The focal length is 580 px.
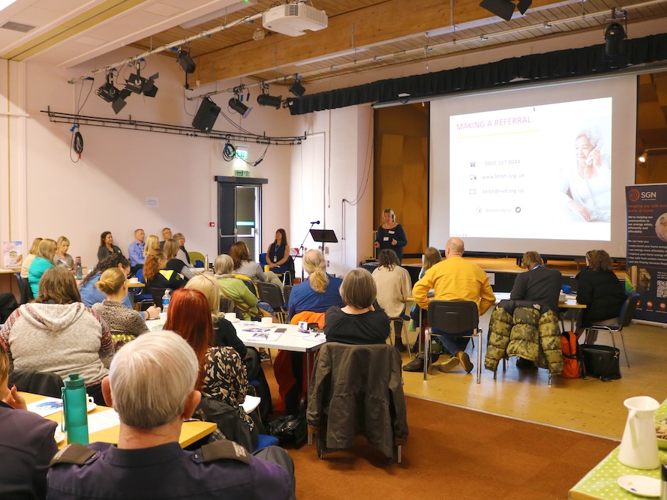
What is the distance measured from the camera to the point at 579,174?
871cm

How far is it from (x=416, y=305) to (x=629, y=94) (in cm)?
450

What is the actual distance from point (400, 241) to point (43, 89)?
6493 mm

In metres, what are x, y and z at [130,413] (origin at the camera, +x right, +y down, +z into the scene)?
(-0.47, 0.38, 1.36)

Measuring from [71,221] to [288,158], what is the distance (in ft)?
17.1

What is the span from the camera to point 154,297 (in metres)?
6.53

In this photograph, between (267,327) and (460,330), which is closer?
(267,327)

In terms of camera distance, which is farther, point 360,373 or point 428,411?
point 428,411

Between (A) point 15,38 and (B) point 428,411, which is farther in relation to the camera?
(A) point 15,38

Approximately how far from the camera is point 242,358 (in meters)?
3.90

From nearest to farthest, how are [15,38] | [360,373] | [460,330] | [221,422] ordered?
[221,422] → [360,373] → [460,330] → [15,38]

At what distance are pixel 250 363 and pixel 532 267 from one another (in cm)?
337

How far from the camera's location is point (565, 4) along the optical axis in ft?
25.6

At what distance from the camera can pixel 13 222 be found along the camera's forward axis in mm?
9307

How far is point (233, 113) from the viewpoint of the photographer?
1246 centimetres

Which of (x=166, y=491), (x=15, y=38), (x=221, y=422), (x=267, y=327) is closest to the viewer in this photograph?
(x=166, y=491)

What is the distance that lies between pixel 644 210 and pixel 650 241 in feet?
1.41

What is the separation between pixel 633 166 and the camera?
26.9 feet

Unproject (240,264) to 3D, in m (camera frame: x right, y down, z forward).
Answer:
(-1.11, 0.18, 6.94)

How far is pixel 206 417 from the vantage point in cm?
259

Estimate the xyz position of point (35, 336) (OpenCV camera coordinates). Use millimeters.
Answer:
(-1522, 445, 2977)

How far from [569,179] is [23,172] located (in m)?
8.56

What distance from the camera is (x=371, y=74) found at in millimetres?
12108
